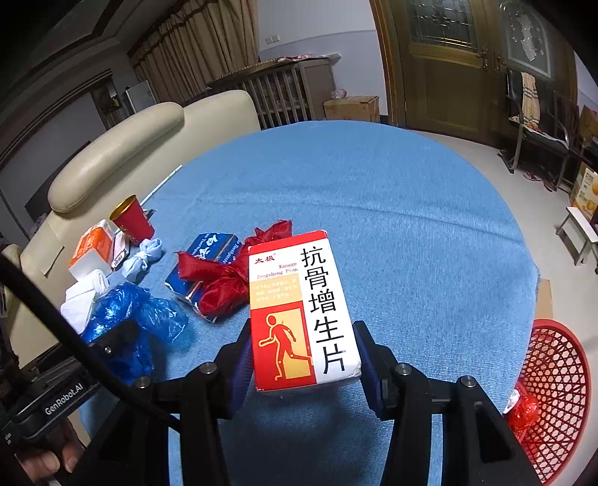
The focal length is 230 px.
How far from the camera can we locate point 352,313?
197 millimetres

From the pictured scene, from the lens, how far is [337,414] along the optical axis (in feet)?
0.473

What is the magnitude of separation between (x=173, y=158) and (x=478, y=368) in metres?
0.862

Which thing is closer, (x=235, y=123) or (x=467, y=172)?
(x=467, y=172)

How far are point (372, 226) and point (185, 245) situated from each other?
0.272 meters

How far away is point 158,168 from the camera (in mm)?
581

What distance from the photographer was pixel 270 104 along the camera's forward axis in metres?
1.796

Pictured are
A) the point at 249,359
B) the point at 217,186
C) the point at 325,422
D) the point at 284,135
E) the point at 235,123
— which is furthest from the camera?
the point at 235,123

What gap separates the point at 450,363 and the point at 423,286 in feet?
0.258

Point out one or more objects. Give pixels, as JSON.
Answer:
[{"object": "red mesh basket", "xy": [553, 393]}]

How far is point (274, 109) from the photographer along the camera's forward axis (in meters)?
1.826

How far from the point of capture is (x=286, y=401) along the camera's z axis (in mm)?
158

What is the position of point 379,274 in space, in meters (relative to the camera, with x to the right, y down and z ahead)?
(0.076, 0.011, 0.216)

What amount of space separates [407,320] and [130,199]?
0.489 m

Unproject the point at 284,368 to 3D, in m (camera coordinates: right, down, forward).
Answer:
(-0.007, 0.044, 0.089)

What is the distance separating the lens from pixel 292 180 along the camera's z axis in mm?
374

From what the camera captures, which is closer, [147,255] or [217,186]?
[147,255]

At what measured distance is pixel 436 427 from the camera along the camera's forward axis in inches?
4.54
